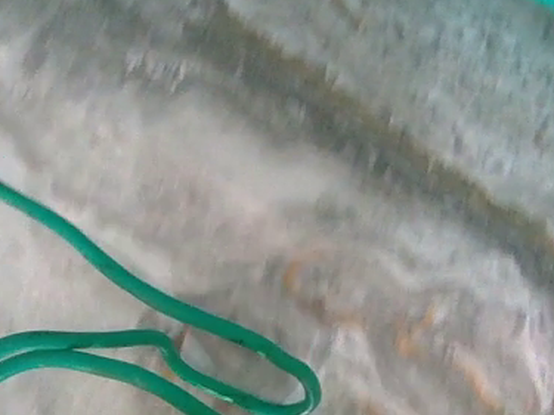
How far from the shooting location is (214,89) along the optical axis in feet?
0.371

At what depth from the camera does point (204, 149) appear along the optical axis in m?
0.111

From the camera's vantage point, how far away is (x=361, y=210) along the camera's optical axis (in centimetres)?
11.0

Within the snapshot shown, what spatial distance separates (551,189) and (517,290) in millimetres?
21

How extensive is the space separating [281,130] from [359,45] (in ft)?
0.076

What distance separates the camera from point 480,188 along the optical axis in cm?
11.2

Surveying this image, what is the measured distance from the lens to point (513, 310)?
10.8 centimetres

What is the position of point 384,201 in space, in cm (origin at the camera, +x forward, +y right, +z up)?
(11.1, 2.0, 0.1)

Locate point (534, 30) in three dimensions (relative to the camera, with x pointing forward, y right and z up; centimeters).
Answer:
(11.9, 5.0, 3.5)

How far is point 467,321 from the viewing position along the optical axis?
107 millimetres

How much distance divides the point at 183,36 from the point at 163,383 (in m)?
0.066

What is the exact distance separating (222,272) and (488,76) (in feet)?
0.210

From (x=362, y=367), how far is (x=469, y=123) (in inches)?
2.00

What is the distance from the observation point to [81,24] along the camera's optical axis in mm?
114

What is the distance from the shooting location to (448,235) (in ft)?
0.362

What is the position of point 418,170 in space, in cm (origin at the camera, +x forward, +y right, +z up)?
(11.2, 2.7, 0.7)

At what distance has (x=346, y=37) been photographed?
0.117 metres
